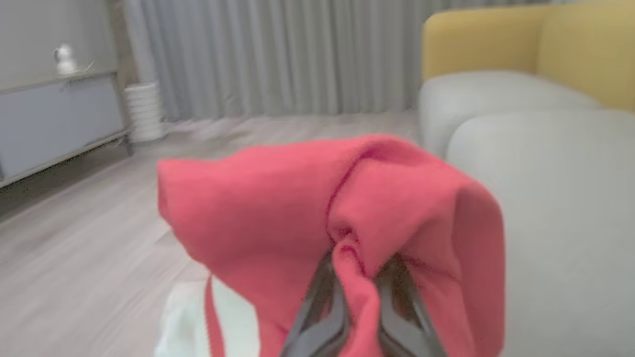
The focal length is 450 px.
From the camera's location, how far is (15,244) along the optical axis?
1.656 metres

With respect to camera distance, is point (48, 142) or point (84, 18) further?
point (84, 18)

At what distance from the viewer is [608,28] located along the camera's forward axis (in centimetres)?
158.1

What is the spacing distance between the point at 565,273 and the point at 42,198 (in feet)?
7.286

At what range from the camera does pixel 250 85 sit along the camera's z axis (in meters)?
3.639

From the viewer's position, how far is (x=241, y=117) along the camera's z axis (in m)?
3.707

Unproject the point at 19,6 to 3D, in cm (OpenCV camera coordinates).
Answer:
(-149.0, -85.7, 245.7)

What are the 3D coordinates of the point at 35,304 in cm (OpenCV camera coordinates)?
(-76.3, 34.3, 124.6)

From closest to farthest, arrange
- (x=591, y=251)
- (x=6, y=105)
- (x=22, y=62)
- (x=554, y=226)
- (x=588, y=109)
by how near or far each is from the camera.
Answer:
(x=591, y=251), (x=554, y=226), (x=588, y=109), (x=6, y=105), (x=22, y=62)

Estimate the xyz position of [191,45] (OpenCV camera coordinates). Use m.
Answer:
(-0.938, -0.993, 3.613)

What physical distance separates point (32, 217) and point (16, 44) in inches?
40.85

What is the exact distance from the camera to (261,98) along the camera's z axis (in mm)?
3651

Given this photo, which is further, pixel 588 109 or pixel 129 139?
pixel 129 139

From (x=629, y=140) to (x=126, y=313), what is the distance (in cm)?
125.4

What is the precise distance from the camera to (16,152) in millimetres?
1931

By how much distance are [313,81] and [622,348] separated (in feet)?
10.802

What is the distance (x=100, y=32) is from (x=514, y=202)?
3.037 meters

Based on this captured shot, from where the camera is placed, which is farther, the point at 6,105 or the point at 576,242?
the point at 6,105

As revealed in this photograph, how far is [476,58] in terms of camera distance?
2483mm

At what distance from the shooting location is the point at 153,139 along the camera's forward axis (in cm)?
306.5

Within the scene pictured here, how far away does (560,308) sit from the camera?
476 mm

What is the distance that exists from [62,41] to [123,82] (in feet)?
1.215

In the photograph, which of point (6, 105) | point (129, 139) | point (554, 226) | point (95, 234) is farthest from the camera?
point (129, 139)
